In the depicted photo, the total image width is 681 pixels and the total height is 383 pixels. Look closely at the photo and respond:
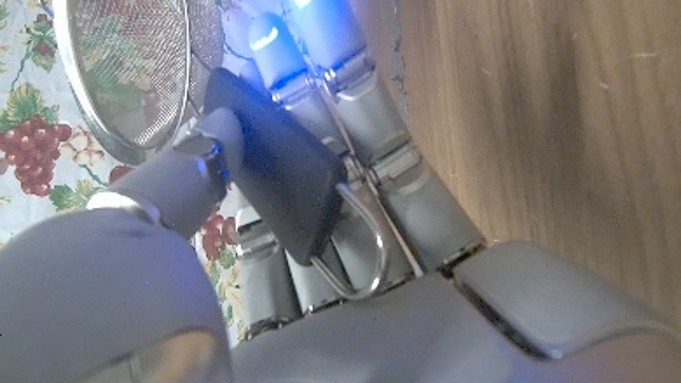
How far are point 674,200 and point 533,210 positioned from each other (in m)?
0.059

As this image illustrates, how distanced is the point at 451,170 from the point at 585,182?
95mm

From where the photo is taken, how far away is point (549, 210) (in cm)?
17.6

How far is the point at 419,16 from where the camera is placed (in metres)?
0.275

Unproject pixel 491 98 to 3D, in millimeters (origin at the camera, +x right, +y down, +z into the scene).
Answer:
(77, -43, 208)

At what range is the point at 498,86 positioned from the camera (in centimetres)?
20.2

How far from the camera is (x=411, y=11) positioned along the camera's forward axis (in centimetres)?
28.9

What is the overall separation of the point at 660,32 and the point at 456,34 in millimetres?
117

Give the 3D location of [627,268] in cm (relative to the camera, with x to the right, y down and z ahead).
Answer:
(10.0, 2.5, 14.3)

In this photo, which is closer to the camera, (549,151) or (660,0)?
(660,0)

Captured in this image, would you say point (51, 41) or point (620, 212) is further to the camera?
point (51, 41)

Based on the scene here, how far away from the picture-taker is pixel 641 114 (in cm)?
13.5

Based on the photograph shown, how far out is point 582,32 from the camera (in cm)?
15.5

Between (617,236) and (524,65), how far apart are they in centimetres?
7.9

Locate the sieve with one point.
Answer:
[126,32]

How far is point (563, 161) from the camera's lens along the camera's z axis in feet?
0.547

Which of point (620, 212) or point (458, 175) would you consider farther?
point (458, 175)

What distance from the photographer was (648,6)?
13.2cm
